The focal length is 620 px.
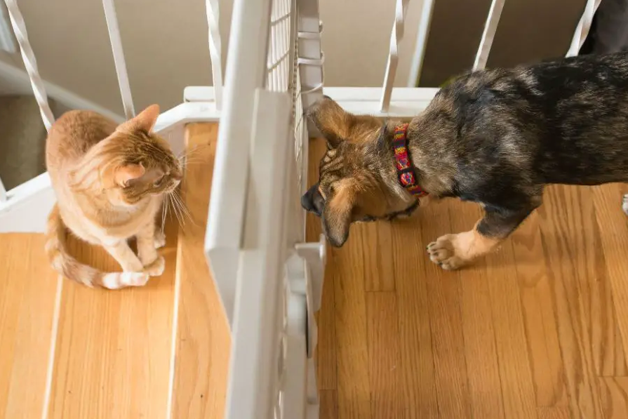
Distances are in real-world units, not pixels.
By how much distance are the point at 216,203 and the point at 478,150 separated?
79 cm

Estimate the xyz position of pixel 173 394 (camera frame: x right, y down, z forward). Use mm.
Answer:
(-338, 446, 1499)

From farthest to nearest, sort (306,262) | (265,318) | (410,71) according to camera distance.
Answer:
(410,71)
(306,262)
(265,318)

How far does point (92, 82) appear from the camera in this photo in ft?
9.41

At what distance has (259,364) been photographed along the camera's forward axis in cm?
74

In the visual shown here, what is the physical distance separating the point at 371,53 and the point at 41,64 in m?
1.46

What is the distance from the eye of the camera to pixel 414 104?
6.10 ft

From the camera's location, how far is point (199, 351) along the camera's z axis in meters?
1.55

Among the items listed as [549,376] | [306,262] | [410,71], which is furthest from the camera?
[410,71]

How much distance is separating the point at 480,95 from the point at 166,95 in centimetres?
197

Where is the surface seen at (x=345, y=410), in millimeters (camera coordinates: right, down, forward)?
(79, 504, 1552)

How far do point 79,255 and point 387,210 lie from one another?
964mm

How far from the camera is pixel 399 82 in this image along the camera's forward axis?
9.67ft

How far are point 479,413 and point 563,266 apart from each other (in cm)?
49

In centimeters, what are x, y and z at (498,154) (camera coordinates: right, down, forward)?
(41, -12, 136)

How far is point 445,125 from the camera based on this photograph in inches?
55.3

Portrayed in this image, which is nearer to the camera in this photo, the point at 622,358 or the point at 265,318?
the point at 265,318

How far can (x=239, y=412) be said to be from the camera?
2.34 ft

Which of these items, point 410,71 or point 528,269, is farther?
point 410,71

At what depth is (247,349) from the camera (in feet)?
2.43

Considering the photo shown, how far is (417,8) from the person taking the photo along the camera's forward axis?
2.53m

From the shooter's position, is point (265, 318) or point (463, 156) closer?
point (265, 318)

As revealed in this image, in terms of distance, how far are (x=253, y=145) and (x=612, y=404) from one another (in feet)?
4.10
